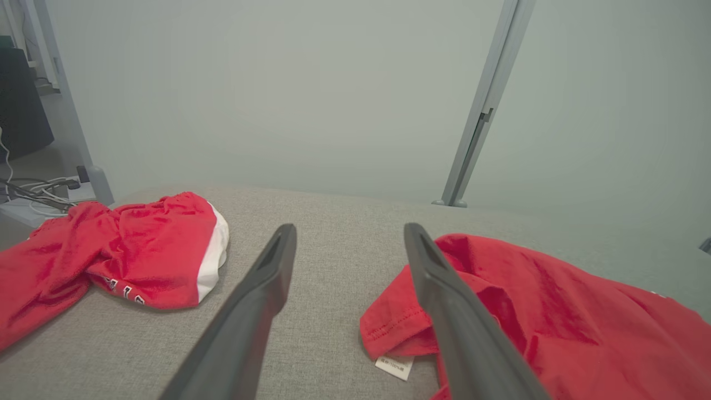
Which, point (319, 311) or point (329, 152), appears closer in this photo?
point (319, 311)

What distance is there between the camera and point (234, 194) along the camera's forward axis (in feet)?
1.410

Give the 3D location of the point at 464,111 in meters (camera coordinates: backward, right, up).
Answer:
(-0.667, 0.267, 0.250)

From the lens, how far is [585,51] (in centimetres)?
60.4

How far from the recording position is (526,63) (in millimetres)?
619

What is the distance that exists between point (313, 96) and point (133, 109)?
1.412ft

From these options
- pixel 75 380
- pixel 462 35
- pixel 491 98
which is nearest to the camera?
pixel 75 380

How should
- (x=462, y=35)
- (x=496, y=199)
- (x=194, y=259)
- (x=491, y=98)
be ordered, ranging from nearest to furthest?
(x=194, y=259), (x=462, y=35), (x=491, y=98), (x=496, y=199)

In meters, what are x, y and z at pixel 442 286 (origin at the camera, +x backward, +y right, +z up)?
(-0.075, 0.024, -0.020)

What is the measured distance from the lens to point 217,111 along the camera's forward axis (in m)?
0.642

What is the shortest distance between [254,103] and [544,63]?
0.684m

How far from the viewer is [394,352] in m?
0.208

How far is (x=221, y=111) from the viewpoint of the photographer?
2.109 ft

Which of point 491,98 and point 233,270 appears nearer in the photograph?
point 233,270

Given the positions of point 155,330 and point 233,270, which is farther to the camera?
point 233,270

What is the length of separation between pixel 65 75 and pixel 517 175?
1.154 meters

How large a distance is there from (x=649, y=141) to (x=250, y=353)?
107.9cm

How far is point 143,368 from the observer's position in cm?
18.7

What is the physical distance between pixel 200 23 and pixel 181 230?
0.521m

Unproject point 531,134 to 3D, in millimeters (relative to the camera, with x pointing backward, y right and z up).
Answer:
(-705, 462, 208)

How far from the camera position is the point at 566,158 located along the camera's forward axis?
2.422ft

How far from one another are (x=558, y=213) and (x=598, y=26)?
494 millimetres

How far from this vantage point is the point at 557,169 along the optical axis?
756 millimetres
